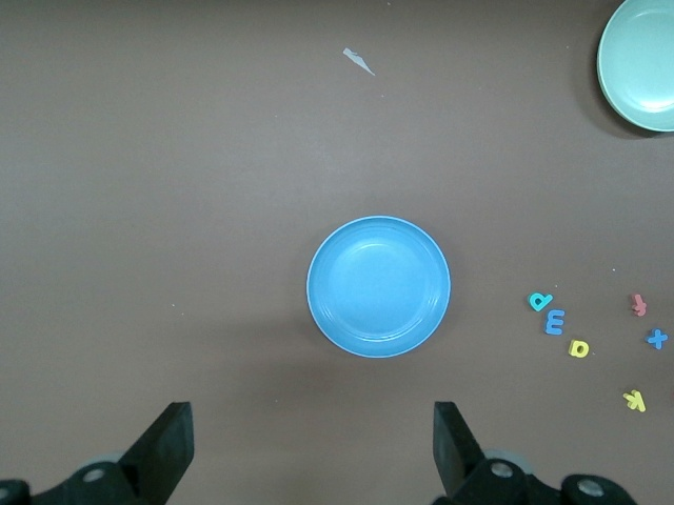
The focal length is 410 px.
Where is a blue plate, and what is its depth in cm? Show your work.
Pixel: (377, 281)
Opposite edges: (328, 337), (429, 236)
Size in the image = sqrt((429 - 328)^2 + (337 - 236)^2) = 143 px
Real size ≈ 19.7 cm
Distance = focal length * real size / size in the image = 410 * 19.7 / 143 = 56.5 cm
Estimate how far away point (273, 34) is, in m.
0.552
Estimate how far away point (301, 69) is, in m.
0.557
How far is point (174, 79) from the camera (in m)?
0.553
